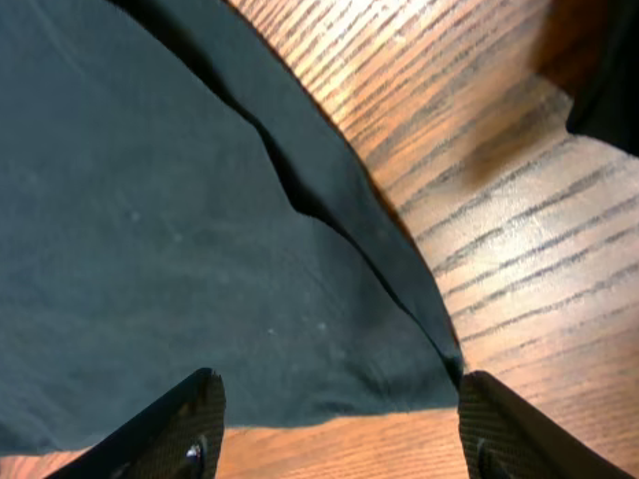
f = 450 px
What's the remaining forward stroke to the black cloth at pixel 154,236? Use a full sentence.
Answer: Counting only the direction the gripper points, the black cloth at pixel 154,236 is ahead of the jaw tips by 7.2 centimetres.
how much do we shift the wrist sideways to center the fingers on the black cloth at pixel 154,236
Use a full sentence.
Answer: To line the gripper up with the black cloth at pixel 154,236, it needs to move 6.7 centimetres left.
